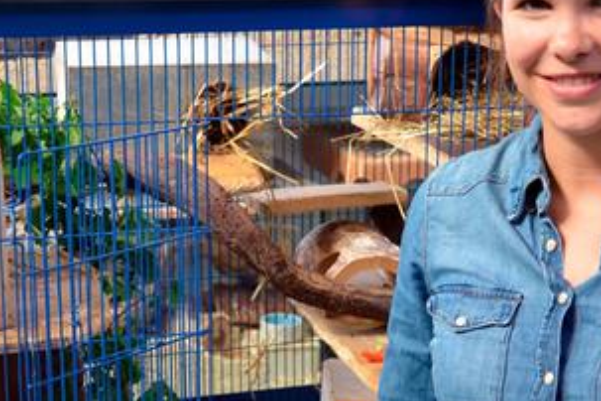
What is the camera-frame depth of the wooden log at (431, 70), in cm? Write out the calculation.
Edges: (367, 65), (496, 65)
Real span across the view ≈ 21.7 cm
Apparent span = 496 − 367 = 129 px
Focal length ≈ 1330 px
Distance from the camera = focal length × real span ÷ apparent span = 1330 × 21.7 ÷ 129 = 223.7 cm
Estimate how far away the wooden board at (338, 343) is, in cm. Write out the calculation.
Edges: (292, 303), (376, 392)
Real span across the view ≈ 20.3 cm
Apparent span = √((376 − 292)² + (392 − 303)²) = 122 px
Distance from the camera = focal length × real span ÷ apparent span = 1330 × 20.3 ÷ 122 = 221.3 cm
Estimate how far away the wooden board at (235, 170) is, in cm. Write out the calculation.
Edges: (205, 171), (263, 171)
Real span across the view ≈ 10.3 cm
Apparent span = 263 − 205 = 58 px
Distance from the camera = focal length × real span ÷ apparent span = 1330 × 10.3 ÷ 58 = 236.2 cm
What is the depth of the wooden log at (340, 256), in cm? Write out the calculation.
Edges: (296, 248), (397, 270)
Real span across the view ≈ 18.6 cm
Apparent span = √((397 − 296)² + (270 − 248)²) = 103 px
Distance from the camera = focal length × real span ÷ apparent span = 1330 × 18.6 ÷ 103 = 240.2 cm
